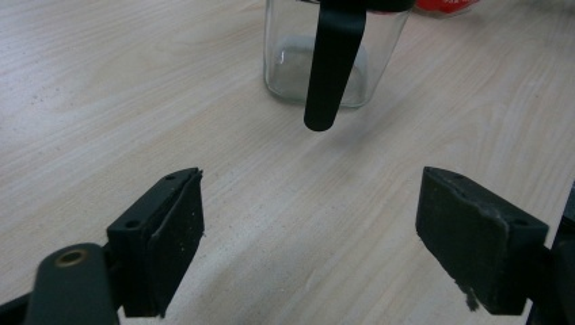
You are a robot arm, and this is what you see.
how far away is point (233, 215) from point (109, 156)
Use cm. Round it. Don't use digits.
seven centimetres
how far away is point (312, 142) from point (95, 104)
Use cm. Round it. Don't use digits.
thirteen centimetres
how far away is point (159, 161) from point (244, 191)
Use cm. Round it. Don't use digits.
five centimetres
Report the depth value at point (233, 215). Use cm. Round it. Don't use digits.
fourteen centimetres
Camera-to-point (244, 191) range? Use cm. Round it. Don't use digits.
fifteen centimetres
which is deeper point (312, 142) or point (109, 156)
point (312, 142)
What's the distance to point (228, 16) from the camera position? Use cm. Round it. Don't use digits.
twenty-four centimetres
More than 41 centimetres between the camera and point (95, 104)? True or false?
false
